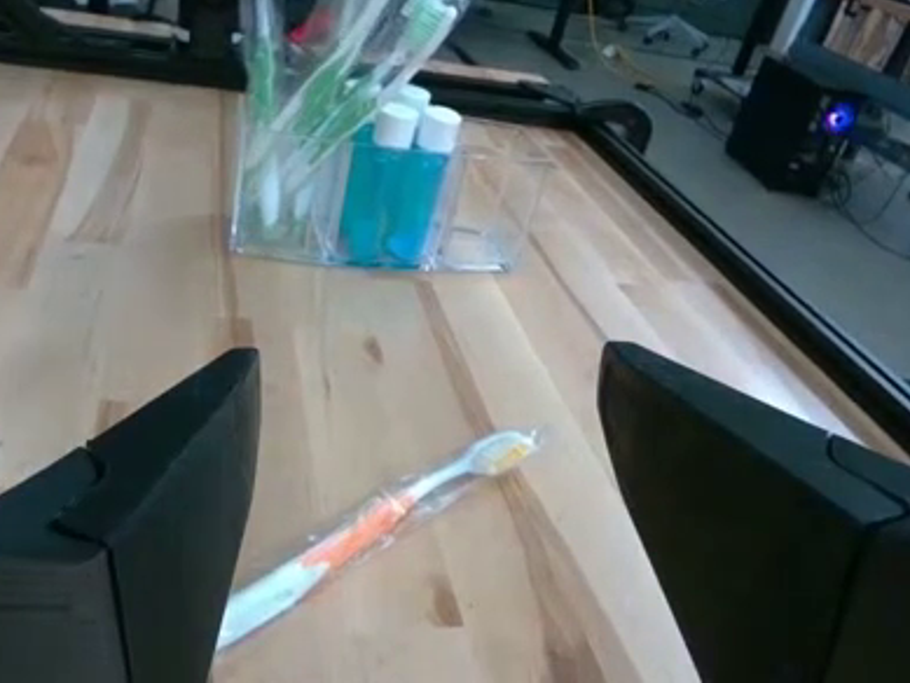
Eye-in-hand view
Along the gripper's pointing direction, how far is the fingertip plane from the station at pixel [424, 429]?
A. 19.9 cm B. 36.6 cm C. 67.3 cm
A.
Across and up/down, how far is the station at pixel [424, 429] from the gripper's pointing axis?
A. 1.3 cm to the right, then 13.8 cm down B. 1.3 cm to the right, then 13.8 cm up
A.
